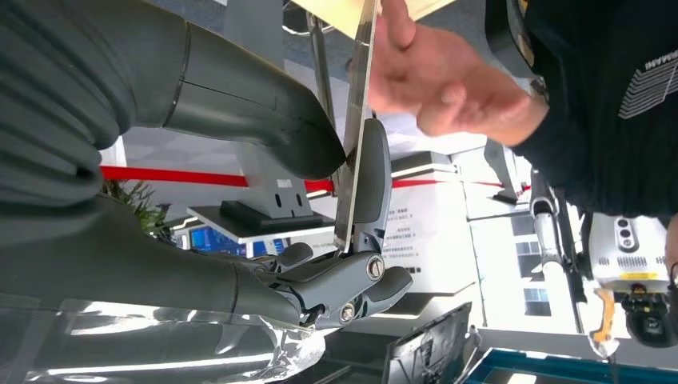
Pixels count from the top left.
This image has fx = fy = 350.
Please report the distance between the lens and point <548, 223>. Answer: From the lens, point <548, 223> is about 159.9 centimeters away.
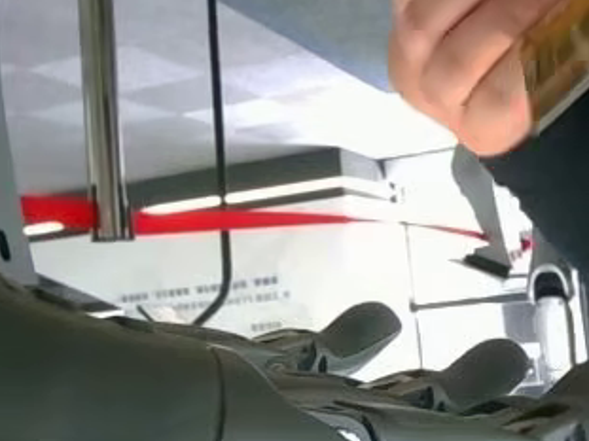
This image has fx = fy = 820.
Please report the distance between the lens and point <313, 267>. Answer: From the lens, point <313, 267> is about 584.8 centimeters away.
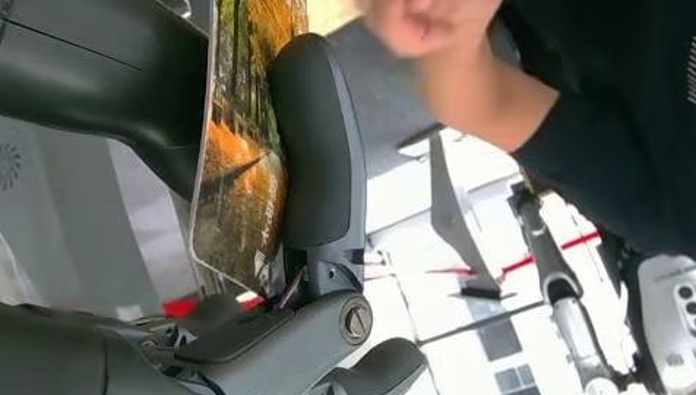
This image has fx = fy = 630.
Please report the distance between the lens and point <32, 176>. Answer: From the lens, point <32, 176> is about 118.1 centimeters away.
